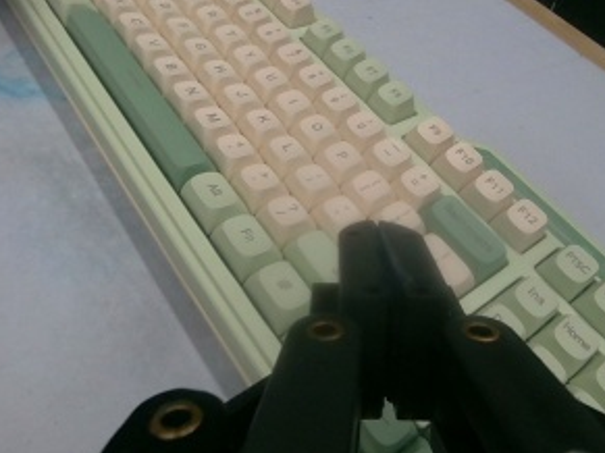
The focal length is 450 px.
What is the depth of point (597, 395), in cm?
15.1
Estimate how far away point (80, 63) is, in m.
0.202
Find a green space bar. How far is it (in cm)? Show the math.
Pixel: (179, 156)
Opposite edges: (119, 104), (150, 82)
Span in the image = √((150 − 119)² + (104 − 82)²) = 38 px
True span ≈ 1.6 cm
Distance = focal length × true span ÷ span in the image = 450 × 1.6 ÷ 38 = 18.9 cm
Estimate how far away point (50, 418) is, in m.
0.137
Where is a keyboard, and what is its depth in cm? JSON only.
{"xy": [269, 140], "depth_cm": 19.2}
